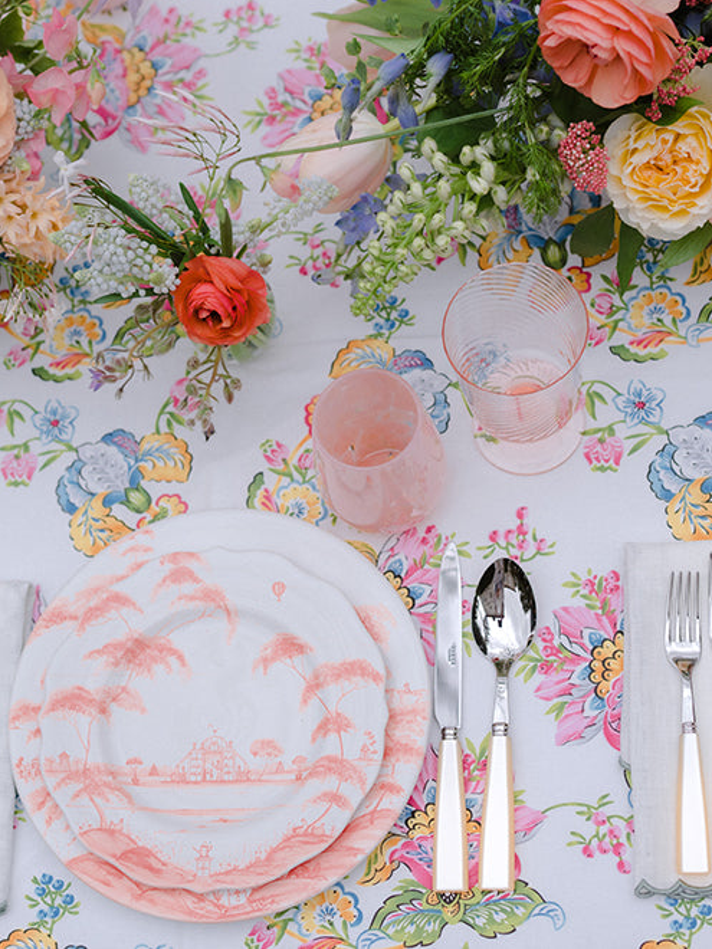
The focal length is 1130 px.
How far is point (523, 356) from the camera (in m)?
1.046
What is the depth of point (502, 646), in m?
1.015
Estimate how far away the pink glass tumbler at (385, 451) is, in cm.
100.0
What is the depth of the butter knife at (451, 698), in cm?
98.3
